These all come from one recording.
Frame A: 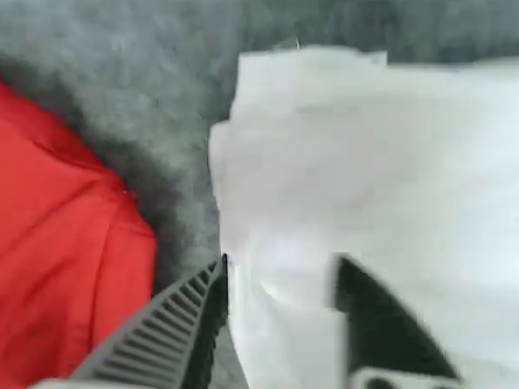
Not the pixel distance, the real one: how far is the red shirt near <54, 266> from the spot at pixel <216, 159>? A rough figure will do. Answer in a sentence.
The real-world distance between the red shirt near <54, 266> and the spot at pixel <216, 159> is approximately 7 cm.
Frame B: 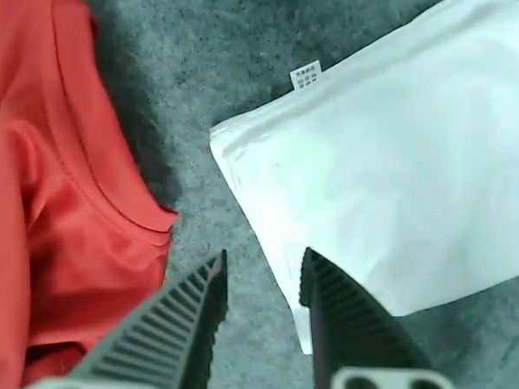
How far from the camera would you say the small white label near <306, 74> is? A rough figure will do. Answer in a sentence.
The camera is separated from the small white label near <306, 74> by 17 cm.
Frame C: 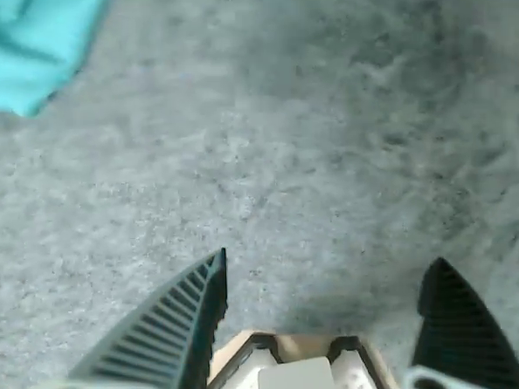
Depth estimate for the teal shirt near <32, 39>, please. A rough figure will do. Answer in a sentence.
The image puts the teal shirt near <32, 39> at a depth of 14 cm.
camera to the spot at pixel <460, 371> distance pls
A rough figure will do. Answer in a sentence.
Relative to the camera, the spot at pixel <460, 371> sits at a depth of 8 cm.
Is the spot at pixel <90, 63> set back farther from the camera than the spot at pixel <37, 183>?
nope
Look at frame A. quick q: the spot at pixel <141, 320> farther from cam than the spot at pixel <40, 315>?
nope
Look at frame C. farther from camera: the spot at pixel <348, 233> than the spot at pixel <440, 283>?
yep
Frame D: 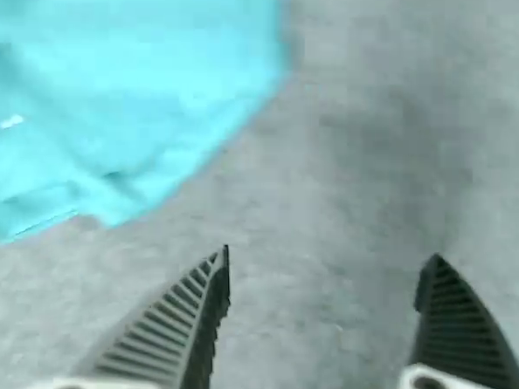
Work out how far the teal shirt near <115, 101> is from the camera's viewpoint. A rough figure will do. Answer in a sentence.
From where the picture was taken, the teal shirt near <115, 101> is about 21 cm away.
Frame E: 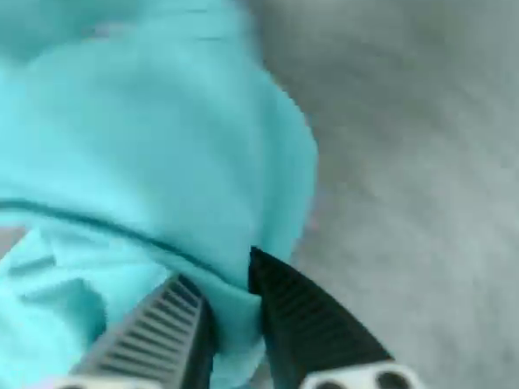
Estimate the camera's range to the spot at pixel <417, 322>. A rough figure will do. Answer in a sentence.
The spot at pixel <417, 322> lies at roughly 21 cm from the camera.
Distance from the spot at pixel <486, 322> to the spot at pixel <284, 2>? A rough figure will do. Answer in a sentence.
The Euclidean distance from the spot at pixel <284, 2> to the spot at pixel <486, 322> measures 19 cm.
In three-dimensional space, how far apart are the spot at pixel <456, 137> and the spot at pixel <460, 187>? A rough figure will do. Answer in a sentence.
In the real scene, the spot at pixel <456, 137> and the spot at pixel <460, 187> are separated by 2 cm, point to point.
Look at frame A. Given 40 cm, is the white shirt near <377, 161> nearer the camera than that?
yep
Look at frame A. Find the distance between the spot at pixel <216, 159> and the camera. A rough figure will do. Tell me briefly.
The spot at pixel <216, 159> sits 15 cm from the camera.
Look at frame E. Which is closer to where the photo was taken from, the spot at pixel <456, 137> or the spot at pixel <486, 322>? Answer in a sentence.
The nearer to the camera, of the spot at pixel <456, 137> and the spot at pixel <486, 322>, is the spot at pixel <456, 137>.
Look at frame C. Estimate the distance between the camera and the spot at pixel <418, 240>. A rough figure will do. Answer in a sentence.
The range from the camera to the spot at pixel <418, 240> is 20 cm.
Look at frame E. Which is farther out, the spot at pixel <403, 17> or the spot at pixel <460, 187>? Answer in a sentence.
In terms of distance to the camera, between the spot at pixel <403, 17> and the spot at pixel <460, 187> the larger belongs to the spot at pixel <460, 187>.
